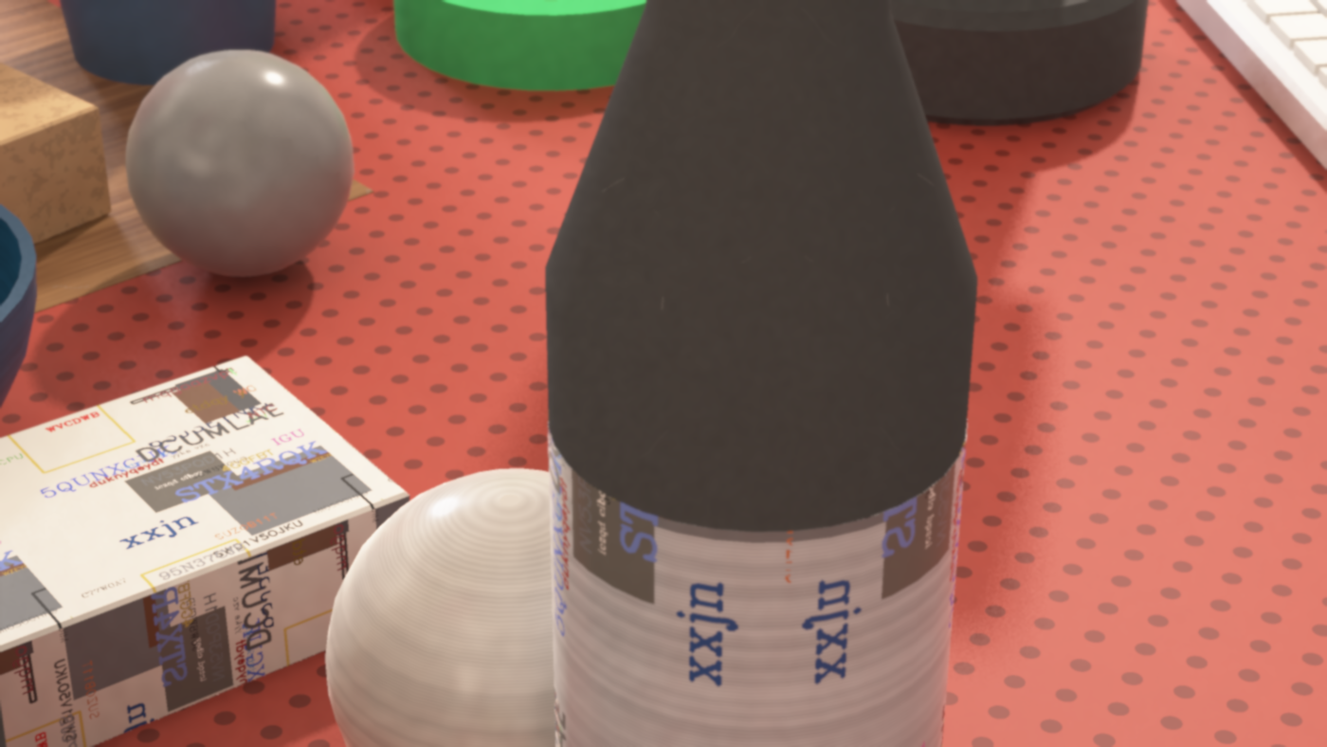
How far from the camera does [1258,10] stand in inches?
29.24

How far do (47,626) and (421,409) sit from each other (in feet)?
0.462

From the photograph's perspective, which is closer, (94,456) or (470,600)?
(470,600)

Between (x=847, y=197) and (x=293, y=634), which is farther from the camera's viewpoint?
(x=293, y=634)

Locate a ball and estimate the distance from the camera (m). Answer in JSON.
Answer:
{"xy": [239, 163], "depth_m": 0.591}

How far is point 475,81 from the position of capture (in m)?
0.731

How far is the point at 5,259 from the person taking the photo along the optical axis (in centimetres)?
55.5

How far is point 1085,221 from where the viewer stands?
2.153 feet

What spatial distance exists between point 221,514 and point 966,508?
16.3cm

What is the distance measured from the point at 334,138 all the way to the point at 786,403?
0.312m

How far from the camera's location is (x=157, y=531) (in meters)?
0.476

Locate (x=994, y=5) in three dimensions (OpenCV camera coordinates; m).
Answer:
(0.093, -0.104, 0.694)

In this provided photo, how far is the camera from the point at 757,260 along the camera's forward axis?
1.025ft

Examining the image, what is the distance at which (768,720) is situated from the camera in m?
0.343

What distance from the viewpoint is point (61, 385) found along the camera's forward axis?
582 mm

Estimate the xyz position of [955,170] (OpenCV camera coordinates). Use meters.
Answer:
(0.081, -0.056, 0.683)

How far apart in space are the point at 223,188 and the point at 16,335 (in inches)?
3.40
